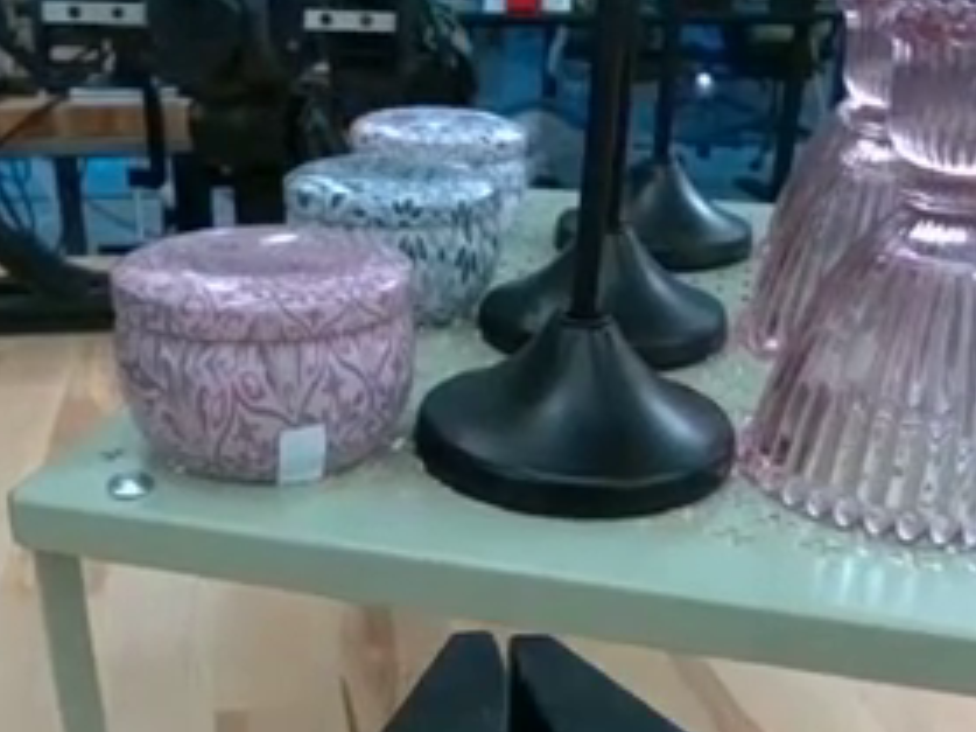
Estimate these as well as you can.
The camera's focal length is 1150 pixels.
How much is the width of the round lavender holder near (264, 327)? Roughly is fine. 0.06m.
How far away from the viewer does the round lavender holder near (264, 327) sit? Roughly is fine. 0.21m.
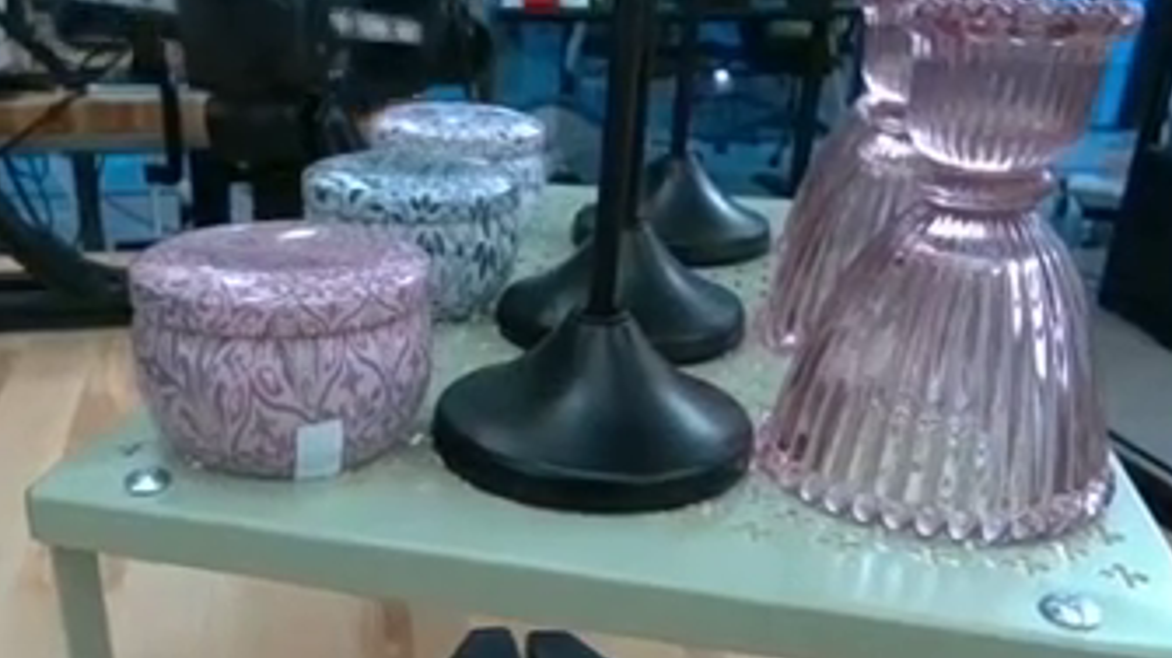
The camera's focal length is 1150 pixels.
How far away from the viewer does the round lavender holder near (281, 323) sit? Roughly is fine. 0.21m.
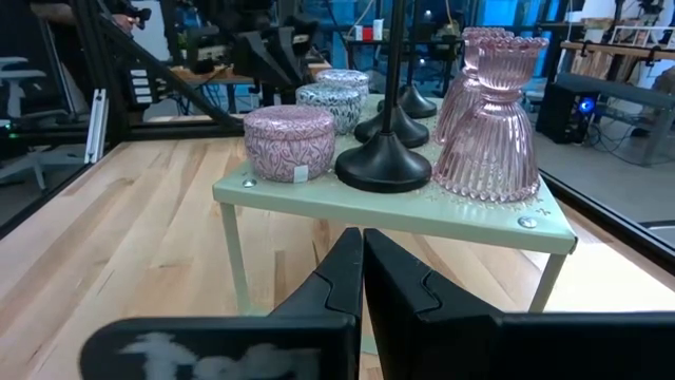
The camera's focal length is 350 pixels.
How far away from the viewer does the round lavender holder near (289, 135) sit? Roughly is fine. 0.21m.
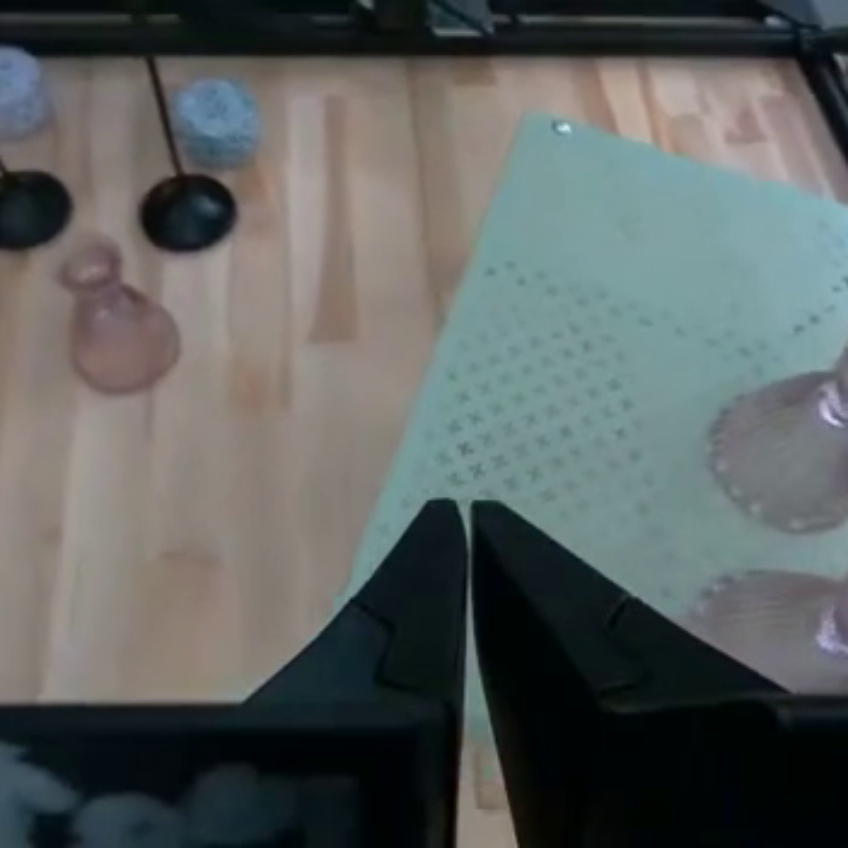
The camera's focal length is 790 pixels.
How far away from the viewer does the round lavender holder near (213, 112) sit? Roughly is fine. 0.56m.
